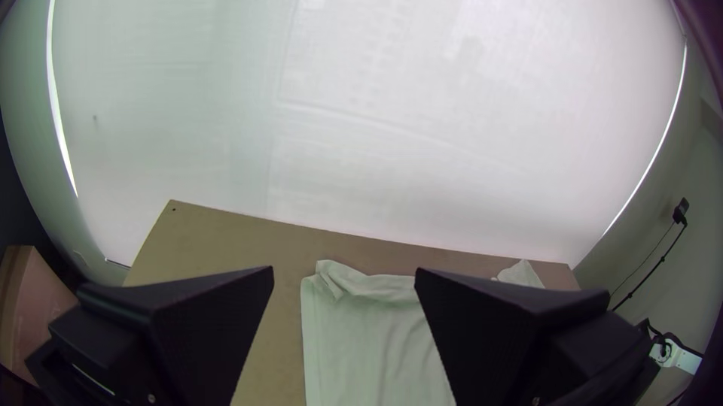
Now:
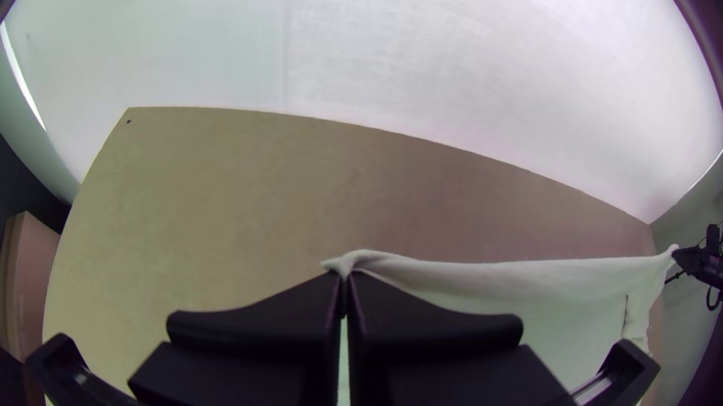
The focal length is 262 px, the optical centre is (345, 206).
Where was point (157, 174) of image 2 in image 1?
[203, 245]
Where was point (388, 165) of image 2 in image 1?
[324, 248]
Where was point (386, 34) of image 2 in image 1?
[323, 182]
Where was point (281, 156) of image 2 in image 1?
[271, 243]
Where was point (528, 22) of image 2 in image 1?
[398, 165]
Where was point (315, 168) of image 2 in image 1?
[288, 249]
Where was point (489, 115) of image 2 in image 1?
[384, 217]
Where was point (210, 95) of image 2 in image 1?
[229, 204]
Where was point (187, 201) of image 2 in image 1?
[224, 261]
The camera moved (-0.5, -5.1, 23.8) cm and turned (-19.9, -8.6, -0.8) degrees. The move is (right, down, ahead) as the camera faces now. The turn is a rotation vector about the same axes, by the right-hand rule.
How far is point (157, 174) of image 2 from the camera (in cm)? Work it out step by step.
In image 1: (203, 245)
Lens distortion: too large to triangulate
Estimated depth ≈ 20.0 cm
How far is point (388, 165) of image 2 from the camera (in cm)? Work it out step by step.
In image 1: (324, 248)
Lens distortion: small
Without the rotation = (324, 248) rotated by (19.9, 8.6, 0.8) degrees = (364, 156)
Shift in x = 364 - 388 = -24 px
Pixels from centre = 364 - 345 = 19 px
Depth = (focal length × move right - pixels from centre × move ahead) / shift = (262 × (-0.5) - 19 × 23.8) / (-24) = (-131 - 452.2) / (-24) = -583.2 / (-24) = 24.3 cm
